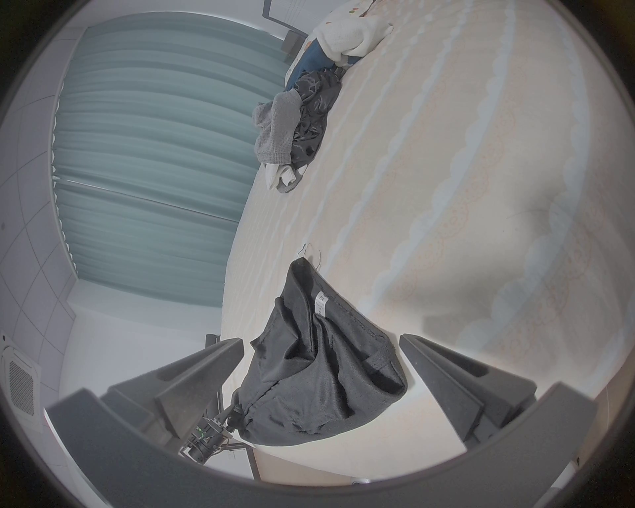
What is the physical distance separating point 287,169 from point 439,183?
0.991ft

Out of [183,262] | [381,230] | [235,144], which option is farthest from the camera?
[183,262]

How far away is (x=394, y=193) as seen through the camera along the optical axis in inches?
5.66

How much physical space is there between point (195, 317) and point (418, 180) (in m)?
2.983

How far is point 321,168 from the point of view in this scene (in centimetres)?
27.6

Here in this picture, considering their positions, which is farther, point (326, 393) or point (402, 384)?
point (326, 393)

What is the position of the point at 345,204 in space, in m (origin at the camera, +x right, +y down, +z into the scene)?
(0.034, -0.060, 0.202)

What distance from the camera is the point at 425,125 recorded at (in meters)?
0.119

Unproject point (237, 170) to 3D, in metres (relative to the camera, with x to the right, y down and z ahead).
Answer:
(-0.725, -0.760, 1.372)

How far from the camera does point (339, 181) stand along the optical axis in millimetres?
222

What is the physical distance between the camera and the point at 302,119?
30.7 centimetres

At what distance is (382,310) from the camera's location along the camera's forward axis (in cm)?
13.2

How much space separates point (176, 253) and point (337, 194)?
87.99 inches

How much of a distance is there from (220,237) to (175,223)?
1.707ft

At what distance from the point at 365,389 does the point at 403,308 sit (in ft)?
0.224

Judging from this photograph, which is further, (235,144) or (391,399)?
(235,144)

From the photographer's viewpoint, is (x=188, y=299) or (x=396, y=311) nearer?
(x=396, y=311)

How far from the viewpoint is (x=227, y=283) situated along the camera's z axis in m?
1.234

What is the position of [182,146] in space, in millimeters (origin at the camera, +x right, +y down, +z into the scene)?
(-1138, -911, 1057)

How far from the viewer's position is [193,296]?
7.140 ft

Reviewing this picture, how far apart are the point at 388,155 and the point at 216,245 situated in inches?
81.10

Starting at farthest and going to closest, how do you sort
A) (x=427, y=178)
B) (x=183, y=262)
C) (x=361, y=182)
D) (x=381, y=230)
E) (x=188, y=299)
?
(x=188, y=299), (x=183, y=262), (x=361, y=182), (x=381, y=230), (x=427, y=178)

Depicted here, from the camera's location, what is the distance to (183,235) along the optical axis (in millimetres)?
1587
